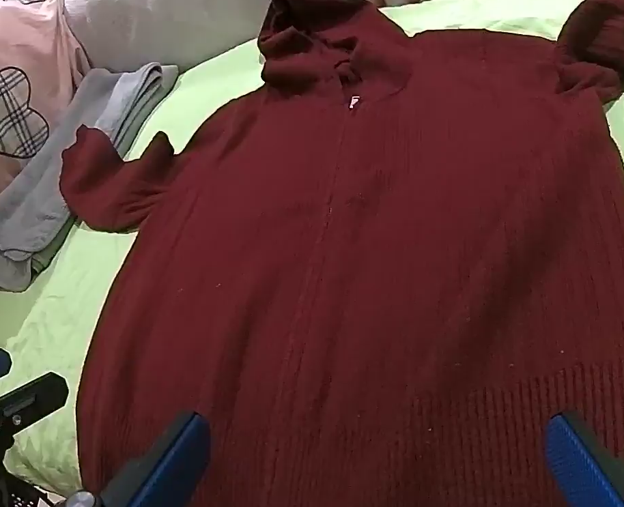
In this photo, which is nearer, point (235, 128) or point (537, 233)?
point (537, 233)

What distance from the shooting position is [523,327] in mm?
182

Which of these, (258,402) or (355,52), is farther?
(355,52)

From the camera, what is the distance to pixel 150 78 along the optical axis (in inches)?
27.66

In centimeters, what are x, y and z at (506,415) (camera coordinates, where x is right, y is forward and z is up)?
(8.5, 16.1, -7.1)

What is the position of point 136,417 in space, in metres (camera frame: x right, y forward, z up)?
(-0.138, 0.281, -0.119)

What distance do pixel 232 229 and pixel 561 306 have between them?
279 mm

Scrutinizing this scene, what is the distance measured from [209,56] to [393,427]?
0.75m

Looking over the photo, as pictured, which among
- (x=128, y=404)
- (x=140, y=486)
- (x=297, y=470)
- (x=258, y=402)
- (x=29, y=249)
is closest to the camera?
(x=140, y=486)

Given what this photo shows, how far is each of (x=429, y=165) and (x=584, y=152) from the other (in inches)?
4.82

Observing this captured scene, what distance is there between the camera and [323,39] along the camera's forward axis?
55.4 centimetres

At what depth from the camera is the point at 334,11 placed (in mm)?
558

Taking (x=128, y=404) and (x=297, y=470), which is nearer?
(x=297, y=470)

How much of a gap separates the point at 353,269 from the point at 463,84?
239 mm

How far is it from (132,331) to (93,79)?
2.333 feet

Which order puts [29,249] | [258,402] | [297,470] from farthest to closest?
[29,249] > [258,402] > [297,470]

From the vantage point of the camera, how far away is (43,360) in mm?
399

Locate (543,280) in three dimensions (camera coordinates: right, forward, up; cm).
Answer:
(11.7, 19.0, -1.2)

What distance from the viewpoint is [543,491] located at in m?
0.13

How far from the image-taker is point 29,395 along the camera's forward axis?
17.0 cm

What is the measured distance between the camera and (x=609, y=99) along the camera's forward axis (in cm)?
26.6

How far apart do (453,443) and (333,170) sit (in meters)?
0.26

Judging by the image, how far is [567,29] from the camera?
278 mm
